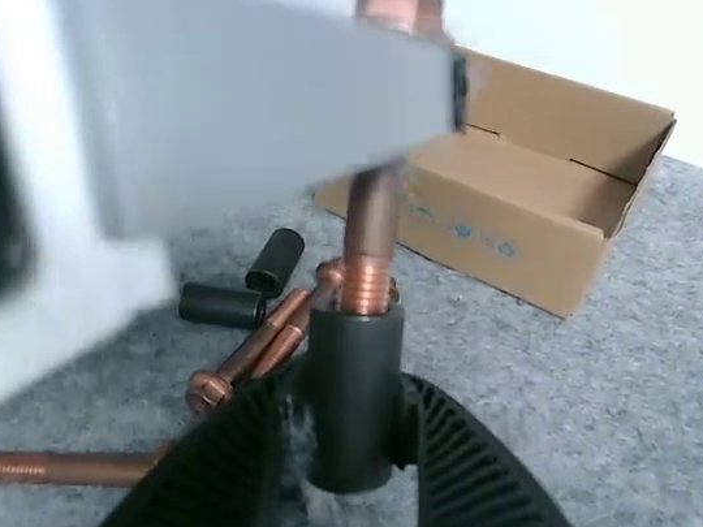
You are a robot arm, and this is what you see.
**Let me know the depth of the sleeve @ (356, 398). Answer in inches.**
4.2 inches

**How big is the depth gap between the spot at (486, 40) and the spot at (624, 383) (inches)?**
7.6 inches

**Please determine how far apart the spot at (656, 72) and the spot at (486, 40) are. Answer in inches.**
4.9 inches

**distance from camera to the spot at (677, 204) (inches)?**
14.2 inches

**what's the real distance the sleeve @ (356, 398) to the spot at (630, 227)
Answer in inches.**
11.3 inches

**Which of the two, the spot at (656, 72) or the spot at (43, 505), is further from the camera?**
the spot at (656, 72)

